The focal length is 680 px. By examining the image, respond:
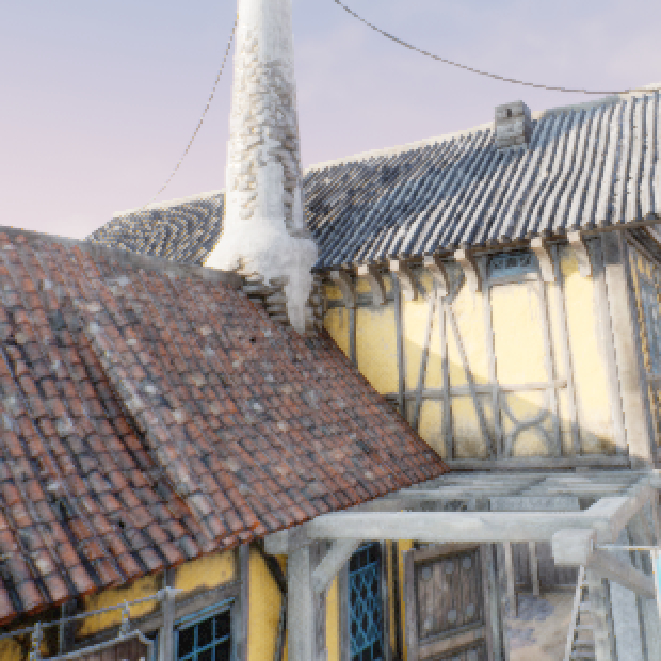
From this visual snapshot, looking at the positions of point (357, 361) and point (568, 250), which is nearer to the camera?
point (568, 250)

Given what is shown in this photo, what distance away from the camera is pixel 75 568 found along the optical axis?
16.6 feet

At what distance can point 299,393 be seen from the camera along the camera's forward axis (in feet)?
29.4

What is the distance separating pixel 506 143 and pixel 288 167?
3.73m

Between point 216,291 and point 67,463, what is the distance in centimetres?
400

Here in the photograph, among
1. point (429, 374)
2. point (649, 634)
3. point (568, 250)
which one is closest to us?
point (649, 634)

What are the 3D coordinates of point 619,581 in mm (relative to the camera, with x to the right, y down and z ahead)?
(2737, 2311, 6571)

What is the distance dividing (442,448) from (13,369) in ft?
18.0

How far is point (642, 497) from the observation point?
24.3 feet

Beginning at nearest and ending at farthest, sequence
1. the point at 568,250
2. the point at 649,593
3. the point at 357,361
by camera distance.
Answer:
the point at 649,593
the point at 568,250
the point at 357,361

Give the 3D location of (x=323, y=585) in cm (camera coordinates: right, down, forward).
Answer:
(1, 230, 708)

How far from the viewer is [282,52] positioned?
10.8 meters

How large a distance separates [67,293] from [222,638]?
3427 millimetres

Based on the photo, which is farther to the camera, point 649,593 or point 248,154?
point 248,154

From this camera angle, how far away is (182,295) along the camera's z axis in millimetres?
8896

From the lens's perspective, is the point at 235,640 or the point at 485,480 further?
the point at 485,480

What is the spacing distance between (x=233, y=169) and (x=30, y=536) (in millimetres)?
6725

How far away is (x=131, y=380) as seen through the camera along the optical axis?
6.69 meters

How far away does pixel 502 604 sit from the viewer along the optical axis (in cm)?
927

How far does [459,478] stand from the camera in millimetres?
8858

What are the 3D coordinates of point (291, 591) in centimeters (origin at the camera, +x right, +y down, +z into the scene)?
(-29, 237, 719)

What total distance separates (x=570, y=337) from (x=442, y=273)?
1.98 m

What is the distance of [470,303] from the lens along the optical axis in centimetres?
949
